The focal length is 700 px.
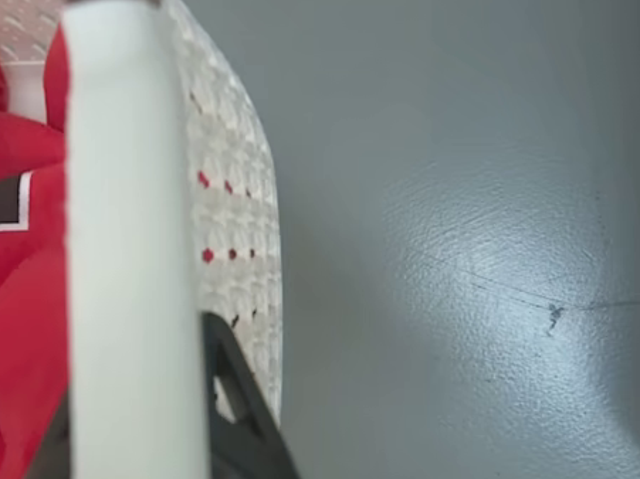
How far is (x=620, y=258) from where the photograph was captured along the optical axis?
1.081 ft

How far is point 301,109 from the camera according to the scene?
329 mm

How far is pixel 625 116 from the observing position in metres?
0.33

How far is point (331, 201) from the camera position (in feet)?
1.08

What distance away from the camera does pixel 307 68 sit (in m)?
0.33

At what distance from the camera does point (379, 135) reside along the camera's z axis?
327 millimetres

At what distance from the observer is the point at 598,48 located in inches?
12.84

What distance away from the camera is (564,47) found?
325mm
